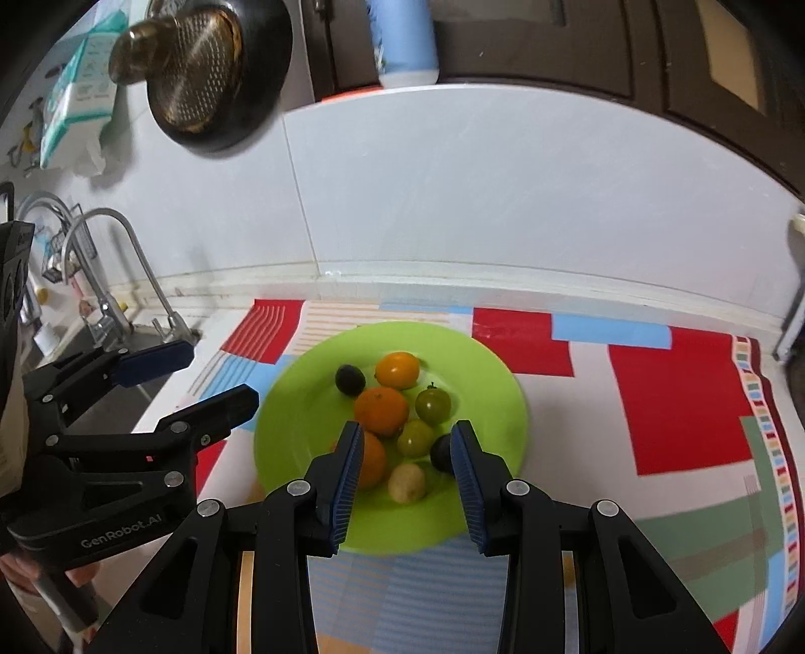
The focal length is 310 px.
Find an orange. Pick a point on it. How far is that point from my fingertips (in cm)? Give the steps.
Where the fingertips would meet: at (410, 431), depth ≈ 12.9 cm
Orange: at (381, 409), depth ≈ 21.9 cm
Forward = object depth − fingertip depth = 21.9 − 12.9 = 9.0 cm
Right of the fingertips ≈ -2.0 cm
Down from the fingertips ≈ 0.9 cm
Straight-line distance = √(forward² + right² + down²) = √(9.0² + (-2.0)² + 0.9²) = 9.3 cm
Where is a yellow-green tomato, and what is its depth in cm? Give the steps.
Location: (415, 441)
Edge pixels: (401, 432), (430, 447)
Size in the image = √((430 − 401)² + (447 − 432)²) = 33 px
Physical size ≈ 2.3 cm
Depth = focal length × physical size ÷ size in the image = 310 × 2.3 ÷ 33 = 21.6 cm
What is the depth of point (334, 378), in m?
0.28
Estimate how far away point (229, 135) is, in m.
0.23
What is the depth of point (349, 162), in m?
0.26
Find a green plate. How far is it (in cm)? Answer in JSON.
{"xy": [303, 414], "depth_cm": 25.3}
